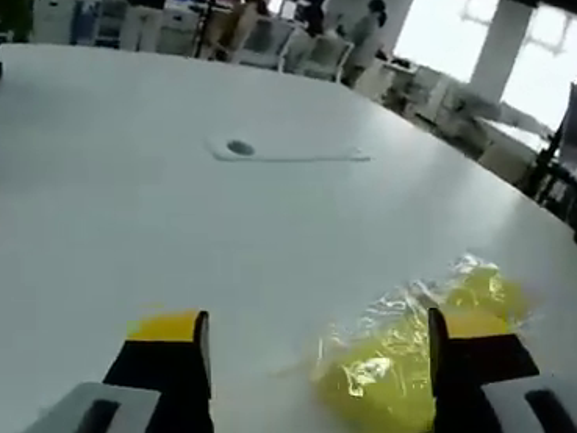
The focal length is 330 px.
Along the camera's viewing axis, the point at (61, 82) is 472 millimetres out.
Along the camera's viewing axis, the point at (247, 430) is 166 millimetres out.
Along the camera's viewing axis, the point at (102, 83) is 523 millimetres out.
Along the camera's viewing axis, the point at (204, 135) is 473 millimetres out.
